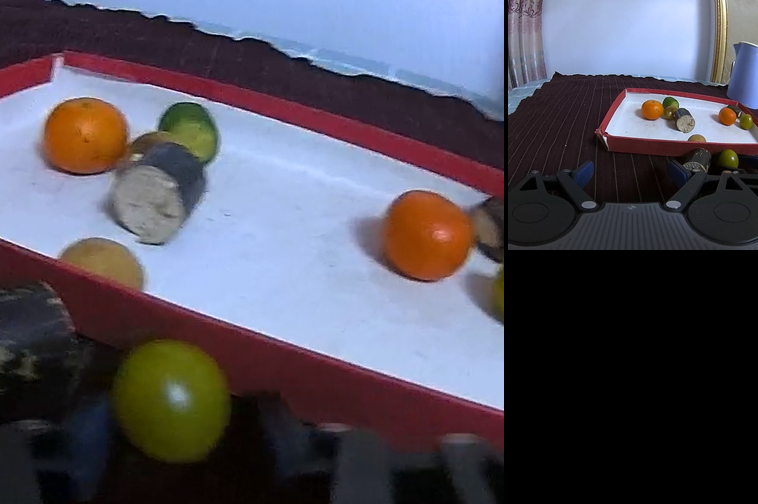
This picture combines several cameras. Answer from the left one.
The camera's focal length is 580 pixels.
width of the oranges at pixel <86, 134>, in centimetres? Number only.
4.2
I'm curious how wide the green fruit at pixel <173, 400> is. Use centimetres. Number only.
2.9
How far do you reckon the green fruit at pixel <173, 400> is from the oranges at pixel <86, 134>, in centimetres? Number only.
17.4
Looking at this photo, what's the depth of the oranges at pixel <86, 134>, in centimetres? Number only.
26.6
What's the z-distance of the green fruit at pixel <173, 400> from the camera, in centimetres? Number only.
12.5
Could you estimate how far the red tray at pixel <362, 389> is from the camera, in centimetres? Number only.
14.4
